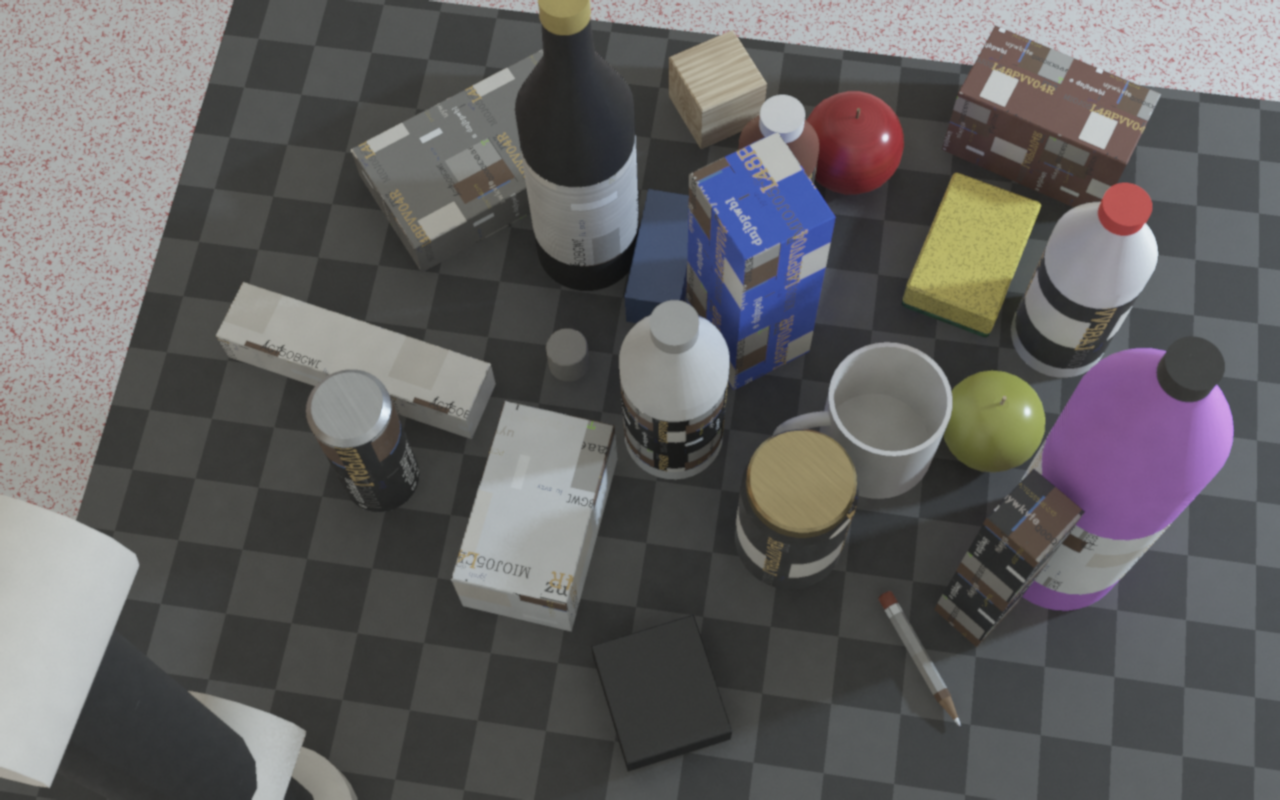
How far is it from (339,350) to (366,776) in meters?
0.292

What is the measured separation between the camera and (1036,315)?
1.098m

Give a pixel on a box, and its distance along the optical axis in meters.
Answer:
(1047,119), 1.140 meters

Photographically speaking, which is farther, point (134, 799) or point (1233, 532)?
point (1233, 532)

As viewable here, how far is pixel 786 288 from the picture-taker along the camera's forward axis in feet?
3.394

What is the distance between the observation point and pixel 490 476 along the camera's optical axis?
105.8cm

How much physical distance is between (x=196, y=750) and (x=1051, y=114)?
28.99 inches

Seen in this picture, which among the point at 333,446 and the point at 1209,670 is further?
the point at 1209,670

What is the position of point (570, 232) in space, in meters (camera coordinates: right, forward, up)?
(-0.047, 1.100, 0.114)

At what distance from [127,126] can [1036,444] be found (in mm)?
1454

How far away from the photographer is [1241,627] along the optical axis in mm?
1077

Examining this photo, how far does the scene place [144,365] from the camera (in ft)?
3.819

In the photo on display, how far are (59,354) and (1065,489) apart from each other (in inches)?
56.89

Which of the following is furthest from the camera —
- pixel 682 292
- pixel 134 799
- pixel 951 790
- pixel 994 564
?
pixel 682 292

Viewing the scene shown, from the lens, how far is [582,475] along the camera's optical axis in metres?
1.057

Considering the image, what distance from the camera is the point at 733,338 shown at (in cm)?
107.8

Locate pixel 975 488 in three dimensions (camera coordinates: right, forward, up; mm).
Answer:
(233, 1117, -61)

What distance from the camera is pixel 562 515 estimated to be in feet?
3.433
